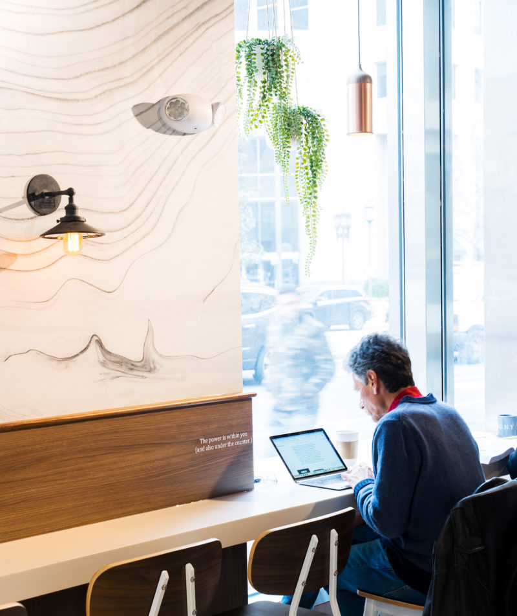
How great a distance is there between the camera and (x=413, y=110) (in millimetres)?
4062

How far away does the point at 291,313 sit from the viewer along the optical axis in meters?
3.65

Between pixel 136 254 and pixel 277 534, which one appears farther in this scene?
pixel 136 254

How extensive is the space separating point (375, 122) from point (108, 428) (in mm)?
2606

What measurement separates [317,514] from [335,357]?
4.64ft

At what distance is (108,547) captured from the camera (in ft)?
6.86

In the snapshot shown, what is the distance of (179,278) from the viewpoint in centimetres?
255

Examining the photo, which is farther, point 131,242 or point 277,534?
point 131,242

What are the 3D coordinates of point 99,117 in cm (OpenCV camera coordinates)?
(-55, -65, 236)

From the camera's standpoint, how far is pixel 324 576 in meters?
2.17

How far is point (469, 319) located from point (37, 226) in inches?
110

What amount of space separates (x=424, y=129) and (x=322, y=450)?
2.10 m

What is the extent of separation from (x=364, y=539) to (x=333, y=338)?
121cm

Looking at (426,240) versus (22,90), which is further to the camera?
(426,240)

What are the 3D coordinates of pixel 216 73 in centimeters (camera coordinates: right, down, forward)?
(-16, -90, 263)

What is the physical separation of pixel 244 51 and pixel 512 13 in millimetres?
1738

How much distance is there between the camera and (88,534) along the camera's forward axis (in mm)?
2211

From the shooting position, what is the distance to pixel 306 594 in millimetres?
3002

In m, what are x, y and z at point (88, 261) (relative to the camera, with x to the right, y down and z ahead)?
(-0.58, -0.16, 2.35)

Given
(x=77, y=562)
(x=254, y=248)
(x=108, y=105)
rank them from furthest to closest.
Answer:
(x=254, y=248), (x=108, y=105), (x=77, y=562)

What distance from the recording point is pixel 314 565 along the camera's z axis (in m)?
2.13

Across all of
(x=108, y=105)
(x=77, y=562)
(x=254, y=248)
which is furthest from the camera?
(x=254, y=248)

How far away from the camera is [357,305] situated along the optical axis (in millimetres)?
3945
